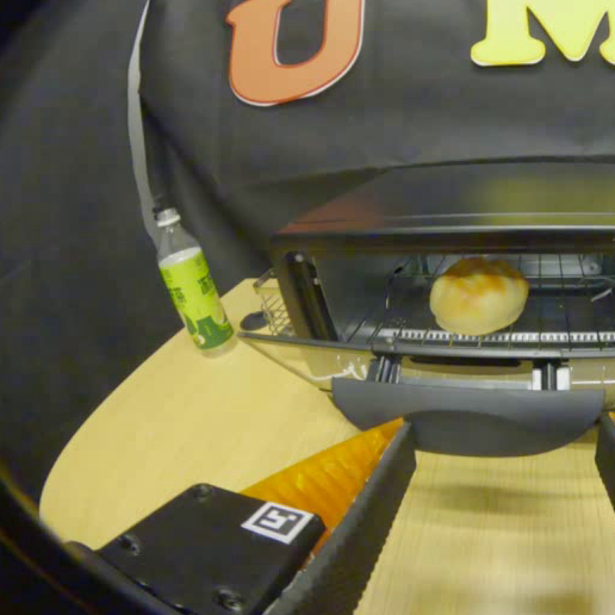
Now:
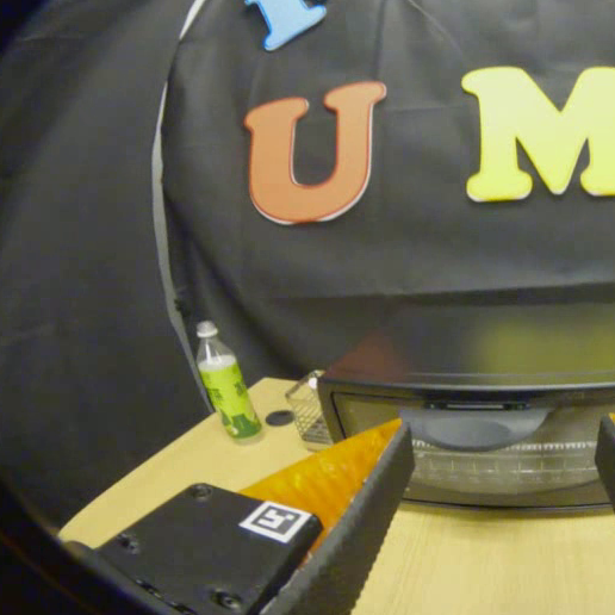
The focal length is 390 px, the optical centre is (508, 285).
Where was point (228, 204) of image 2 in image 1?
[207, 99]
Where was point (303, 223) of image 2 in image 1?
[286, 102]
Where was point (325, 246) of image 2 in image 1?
[310, 124]
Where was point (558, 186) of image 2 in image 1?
[574, 54]
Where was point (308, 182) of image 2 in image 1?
[292, 62]
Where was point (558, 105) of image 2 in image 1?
out of view
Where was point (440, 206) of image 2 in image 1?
[440, 73]
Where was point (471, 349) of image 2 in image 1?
[474, 197]
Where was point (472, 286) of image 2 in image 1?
[475, 159]
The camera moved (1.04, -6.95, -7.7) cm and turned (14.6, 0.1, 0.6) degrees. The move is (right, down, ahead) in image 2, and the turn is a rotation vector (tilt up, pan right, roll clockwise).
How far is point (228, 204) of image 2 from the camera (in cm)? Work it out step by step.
In image 1: (207, 99)
Lens distortion: too large to triangulate
Depth by eye ≈ 63.4 cm
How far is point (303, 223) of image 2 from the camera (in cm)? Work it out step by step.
In image 1: (286, 102)
Lens distortion: too large to triangulate
Depth by eye ≈ 65.1 cm
